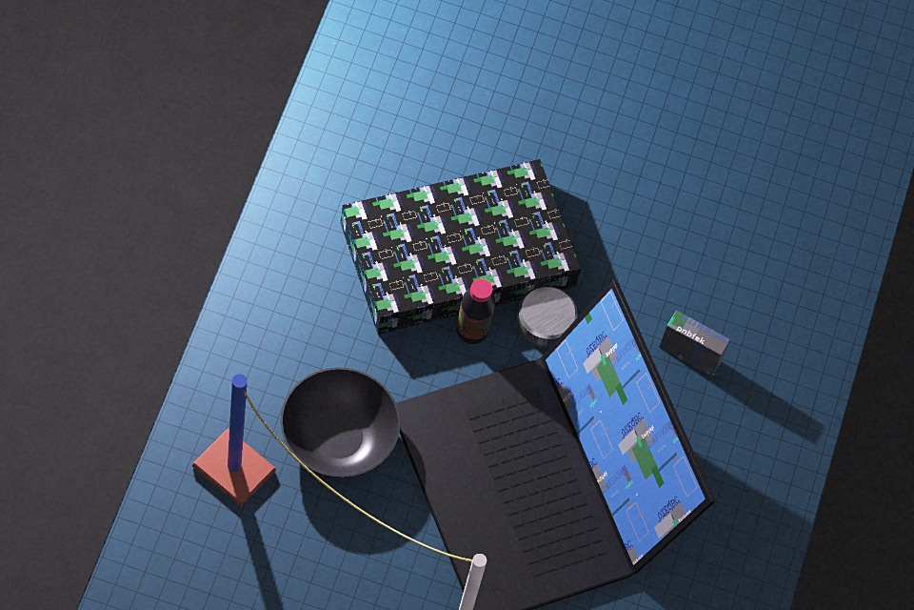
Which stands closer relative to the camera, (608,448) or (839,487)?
(608,448)

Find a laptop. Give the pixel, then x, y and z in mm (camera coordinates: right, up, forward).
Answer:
[558, 464], at (141, -223, 3854)

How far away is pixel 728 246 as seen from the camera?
4.051 meters

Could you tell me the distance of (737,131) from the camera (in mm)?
4141

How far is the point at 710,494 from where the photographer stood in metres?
3.643

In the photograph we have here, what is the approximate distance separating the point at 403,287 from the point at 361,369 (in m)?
0.130

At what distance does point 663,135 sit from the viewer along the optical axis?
412.5cm

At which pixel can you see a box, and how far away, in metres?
(694, 343), 3.901 metres

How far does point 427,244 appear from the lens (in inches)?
155.14

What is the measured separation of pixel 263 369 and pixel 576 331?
0.444 metres

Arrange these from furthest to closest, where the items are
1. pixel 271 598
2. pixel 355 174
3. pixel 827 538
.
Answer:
pixel 827 538, pixel 355 174, pixel 271 598

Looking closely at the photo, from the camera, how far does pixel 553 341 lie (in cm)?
392.8

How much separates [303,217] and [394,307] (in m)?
0.219

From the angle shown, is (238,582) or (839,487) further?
(839,487)

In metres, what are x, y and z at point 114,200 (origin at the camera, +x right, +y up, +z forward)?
(-0.608, 0.185, 4.902)

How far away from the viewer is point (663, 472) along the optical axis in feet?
12.188

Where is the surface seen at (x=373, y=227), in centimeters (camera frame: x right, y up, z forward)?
(-11.9, 11.1, 394.5)

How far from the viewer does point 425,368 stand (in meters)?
3.914

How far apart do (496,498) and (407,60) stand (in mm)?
722
